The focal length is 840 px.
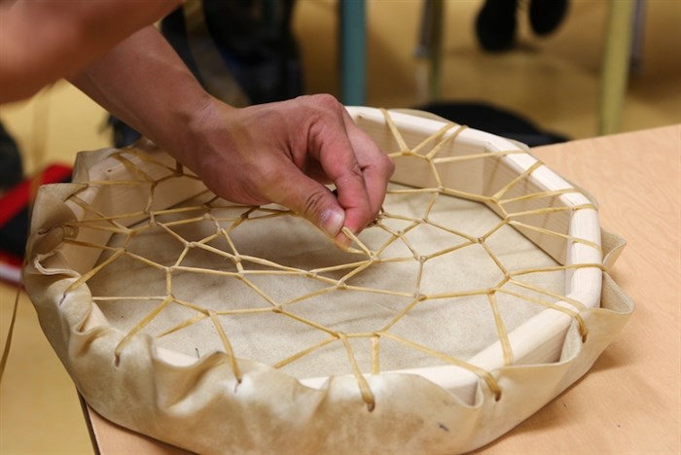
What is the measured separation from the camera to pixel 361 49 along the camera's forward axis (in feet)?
5.43

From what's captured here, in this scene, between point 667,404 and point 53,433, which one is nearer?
point 667,404

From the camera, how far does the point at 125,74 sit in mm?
780

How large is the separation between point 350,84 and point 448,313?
42.0 inches

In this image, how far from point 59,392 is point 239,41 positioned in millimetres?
818

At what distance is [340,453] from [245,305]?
177mm

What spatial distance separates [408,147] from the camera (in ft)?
2.77

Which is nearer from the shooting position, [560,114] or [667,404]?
[667,404]

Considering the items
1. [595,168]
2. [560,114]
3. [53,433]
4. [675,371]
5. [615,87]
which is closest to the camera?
[675,371]

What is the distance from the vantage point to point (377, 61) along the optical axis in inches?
94.3

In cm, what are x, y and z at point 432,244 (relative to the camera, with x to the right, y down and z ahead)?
(9, 2, 78)

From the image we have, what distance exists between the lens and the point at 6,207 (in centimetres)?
163

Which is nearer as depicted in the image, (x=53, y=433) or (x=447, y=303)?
(x=447, y=303)

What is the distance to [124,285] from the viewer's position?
2.35 ft

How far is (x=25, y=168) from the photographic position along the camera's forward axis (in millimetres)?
1902

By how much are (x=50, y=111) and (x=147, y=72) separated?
1490mm

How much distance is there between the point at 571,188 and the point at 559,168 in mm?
174

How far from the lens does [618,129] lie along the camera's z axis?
73.4 inches

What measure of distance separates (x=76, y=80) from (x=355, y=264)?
334 mm

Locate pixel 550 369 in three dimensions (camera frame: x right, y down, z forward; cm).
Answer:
(14, 10, 58)

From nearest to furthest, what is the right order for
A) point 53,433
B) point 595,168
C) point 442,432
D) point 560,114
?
point 442,432 < point 595,168 < point 53,433 < point 560,114

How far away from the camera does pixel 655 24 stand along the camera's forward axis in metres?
2.36

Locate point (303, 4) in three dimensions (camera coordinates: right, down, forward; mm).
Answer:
(-115, -688, 2600)
